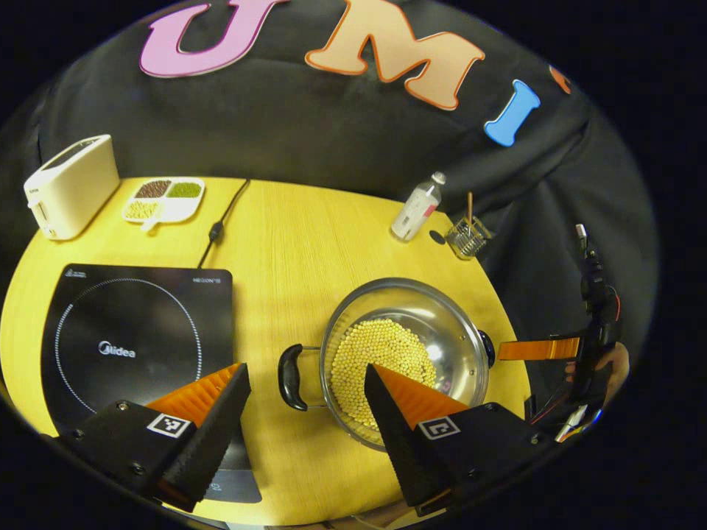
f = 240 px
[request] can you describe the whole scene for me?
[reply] a gripper with two black and orange fingers hovers over a yellow wooden table holding a black midea cooktop and a metal pot with small yellow balls in it. toward the back there's a white toaster, a divided white tray with small bits of different colors, a bottle and a little wire holder. a black cloth with big colorful letters hangs behind it all.
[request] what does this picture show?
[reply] a gripper's view of a tabletop cooking setup with a black cooktop, a pot of small yellow balls, a toaster and a few other items in front of a black cloth.
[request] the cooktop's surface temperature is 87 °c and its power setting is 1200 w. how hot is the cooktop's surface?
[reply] 87 °c
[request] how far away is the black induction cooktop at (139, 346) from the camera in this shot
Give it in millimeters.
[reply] 149mm
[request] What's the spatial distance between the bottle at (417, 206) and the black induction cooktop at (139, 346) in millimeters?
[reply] 492mm
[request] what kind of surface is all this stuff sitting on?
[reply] a yellow wooden table
